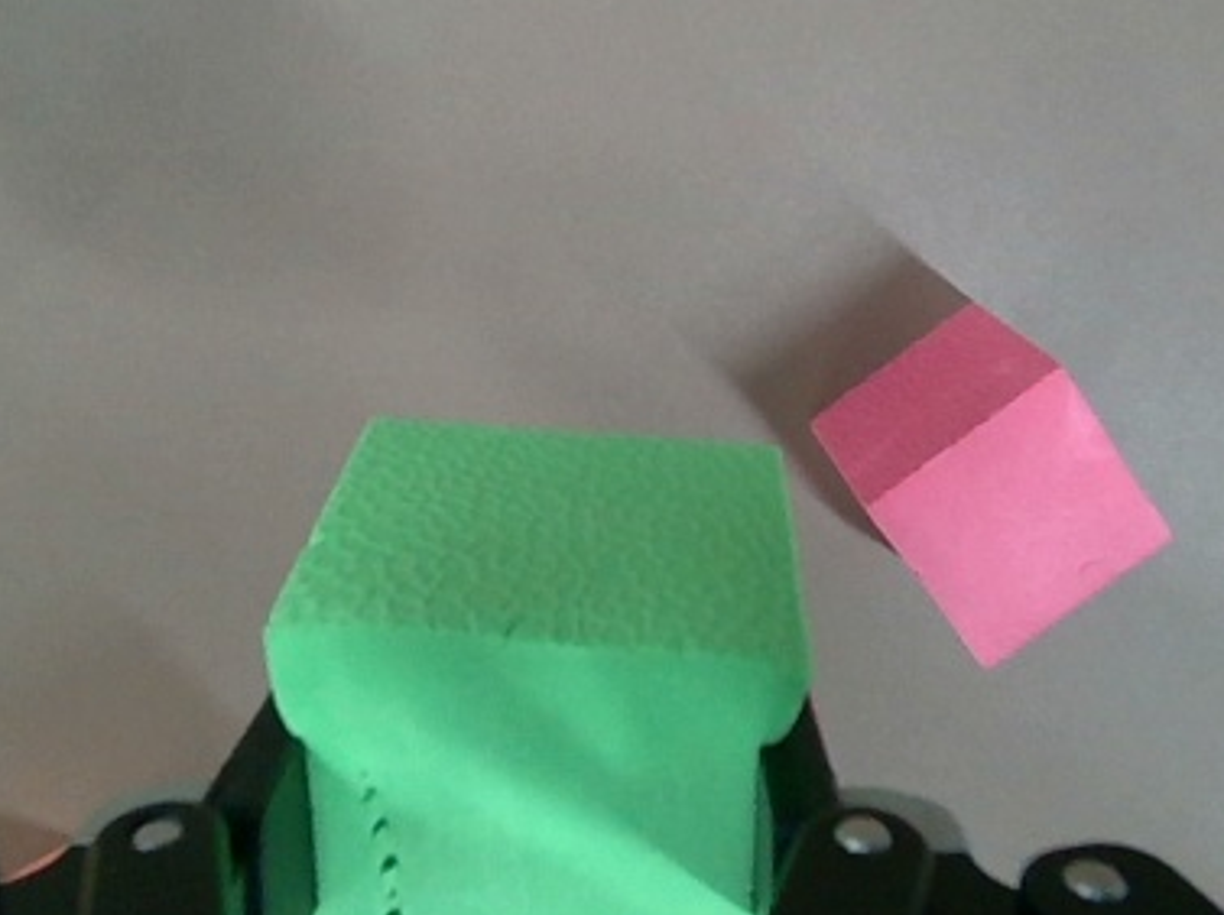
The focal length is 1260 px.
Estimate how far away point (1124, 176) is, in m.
0.353
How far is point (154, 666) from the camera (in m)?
0.364
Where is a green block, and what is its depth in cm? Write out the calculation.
Position in the image: (534, 637)
Edge pixels: (303, 741), (771, 741)
Apparent size = 771 − 303 = 468 px
Physical size ≈ 5.1 cm
Distance = focal length × physical size ÷ apparent size = 1260 × 5.1 ÷ 468 = 13.7 cm
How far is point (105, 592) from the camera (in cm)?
35.7
